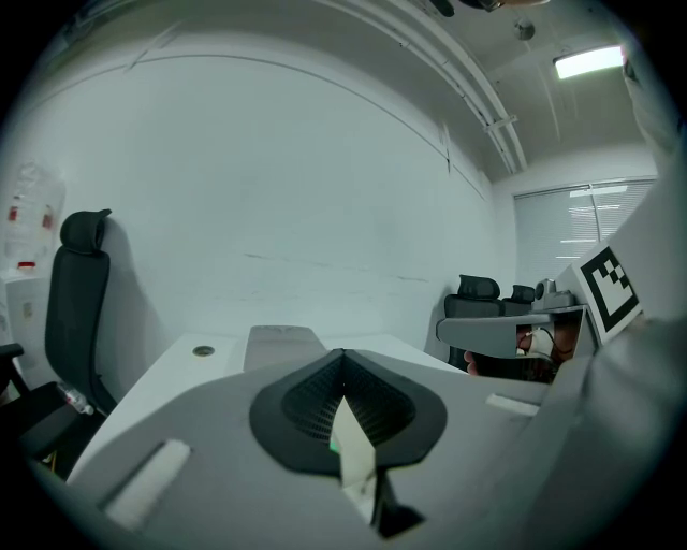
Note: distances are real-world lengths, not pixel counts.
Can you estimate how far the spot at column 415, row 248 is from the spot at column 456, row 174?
approximately 102 cm
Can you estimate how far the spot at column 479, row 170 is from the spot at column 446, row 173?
approximately 112 cm
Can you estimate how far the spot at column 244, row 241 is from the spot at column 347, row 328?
approximately 56 cm
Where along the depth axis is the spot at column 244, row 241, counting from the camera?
approximately 52 cm
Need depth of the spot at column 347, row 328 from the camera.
approximately 72 cm
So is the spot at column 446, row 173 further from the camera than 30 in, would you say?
yes
